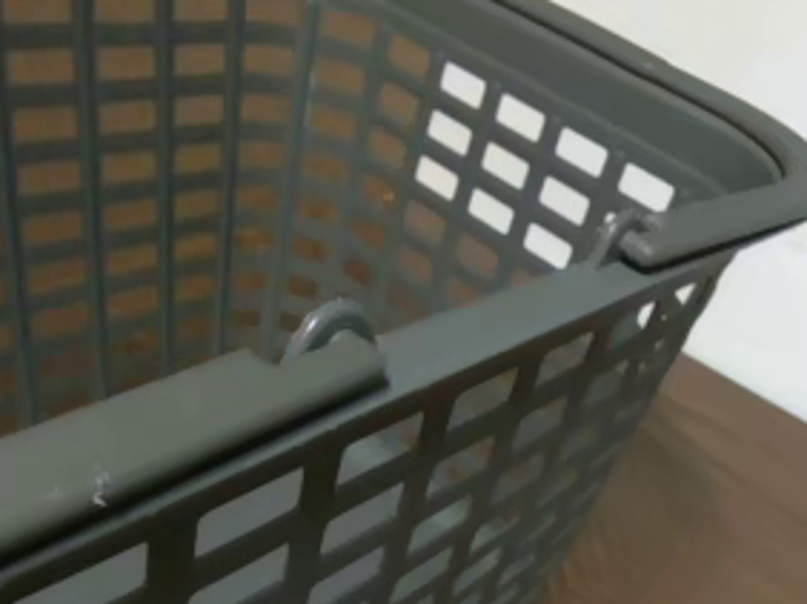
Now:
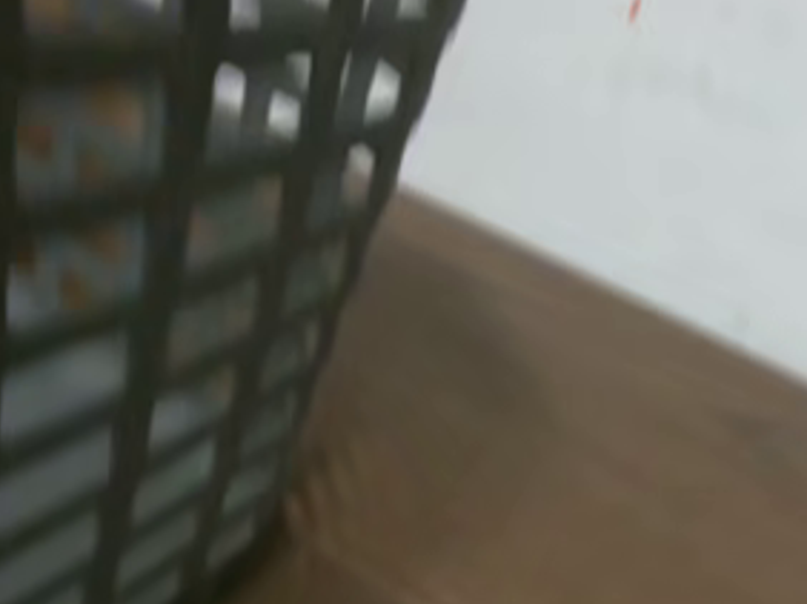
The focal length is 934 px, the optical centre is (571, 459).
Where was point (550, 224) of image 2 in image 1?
[733, 351]
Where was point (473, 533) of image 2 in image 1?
out of view
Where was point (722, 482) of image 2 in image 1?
out of view
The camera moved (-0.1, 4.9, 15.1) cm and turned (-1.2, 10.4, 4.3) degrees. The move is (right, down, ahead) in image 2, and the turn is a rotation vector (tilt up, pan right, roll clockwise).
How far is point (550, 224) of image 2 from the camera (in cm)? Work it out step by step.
Same point in image 1: (733, 351)
Lens distortion: small
Without the rotation = (733, 351) rotated by (1.2, -10.4, -4.3) degrees = (553, 327)
Disparity in y = 327 − 224 = 103 px
Pixels from centre = 327 − 459 = -132 px
Depth = (focal length × move down − pixels from centre × move ahead) ÷ disparity = (934 × 4.9 − (-132) × 15.1) ÷ 103 = (4576.6 − (-1993.2)) ÷ 103 = 6569.8 ÷ 103 = 63.8 cm
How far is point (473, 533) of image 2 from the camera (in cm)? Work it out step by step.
Same point in image 1: out of view, so can't triangulate
Depth ≈ 38.0 cm
